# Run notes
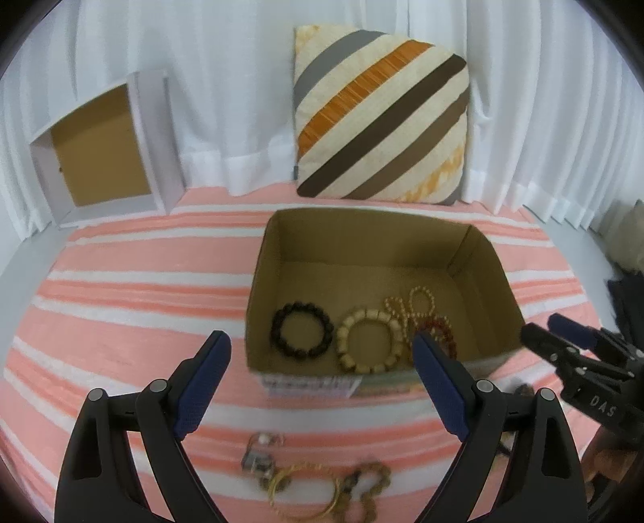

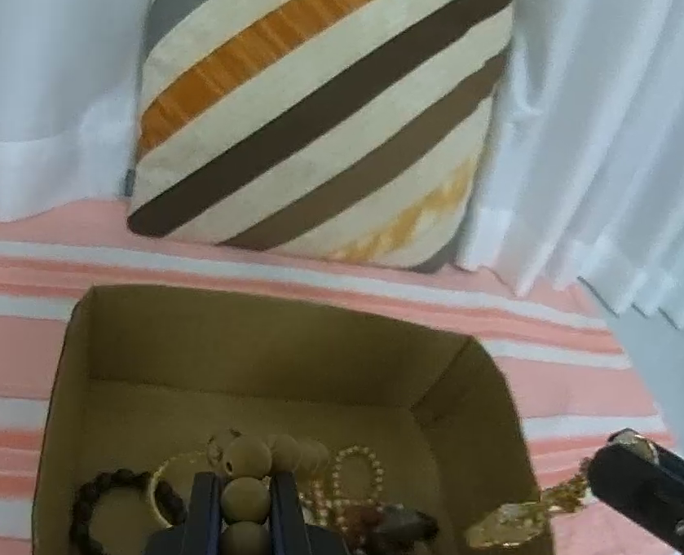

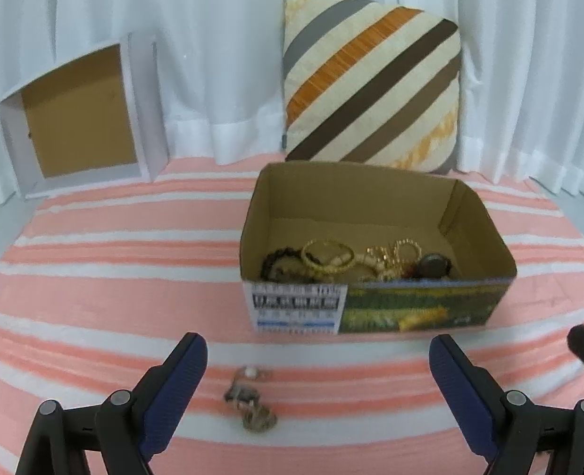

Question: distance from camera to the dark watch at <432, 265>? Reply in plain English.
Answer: 30.1 cm from the camera.

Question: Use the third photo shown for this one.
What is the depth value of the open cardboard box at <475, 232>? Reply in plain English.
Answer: Depth: 32.5 cm.

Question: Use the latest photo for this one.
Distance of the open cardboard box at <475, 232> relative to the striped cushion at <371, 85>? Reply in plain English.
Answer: Looks like 33.7 cm.

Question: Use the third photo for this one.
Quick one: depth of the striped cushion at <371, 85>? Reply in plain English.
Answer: The camera is 48.3 cm from the striped cushion at <371, 85>.

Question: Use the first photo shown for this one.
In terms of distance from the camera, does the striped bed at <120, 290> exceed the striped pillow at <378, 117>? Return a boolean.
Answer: False

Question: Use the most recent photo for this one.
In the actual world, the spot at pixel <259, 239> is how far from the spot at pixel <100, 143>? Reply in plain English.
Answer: Looks like 54.2 cm.

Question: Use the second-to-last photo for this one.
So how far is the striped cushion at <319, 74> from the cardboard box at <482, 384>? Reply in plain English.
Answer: Roughly 30.3 cm.

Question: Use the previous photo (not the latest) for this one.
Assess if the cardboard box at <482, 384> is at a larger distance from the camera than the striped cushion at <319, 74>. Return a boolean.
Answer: False

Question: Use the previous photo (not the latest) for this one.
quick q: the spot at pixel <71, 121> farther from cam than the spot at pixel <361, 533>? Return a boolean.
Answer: True

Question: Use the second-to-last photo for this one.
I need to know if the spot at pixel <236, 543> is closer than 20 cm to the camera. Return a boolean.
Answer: True

